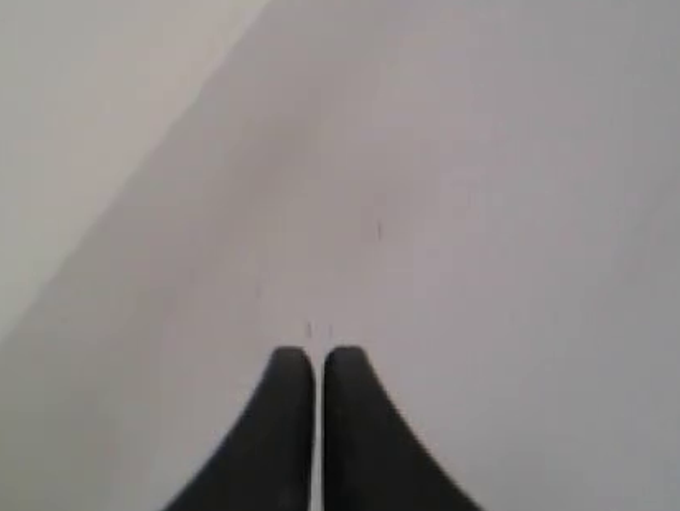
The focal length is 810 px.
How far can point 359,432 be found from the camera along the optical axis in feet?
0.303

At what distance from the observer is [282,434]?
0.092 meters

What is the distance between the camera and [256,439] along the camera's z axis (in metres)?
0.091

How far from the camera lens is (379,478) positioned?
0.083m

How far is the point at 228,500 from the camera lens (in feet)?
0.259

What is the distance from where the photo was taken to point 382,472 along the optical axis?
8.4cm

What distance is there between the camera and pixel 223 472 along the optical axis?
3.32 inches
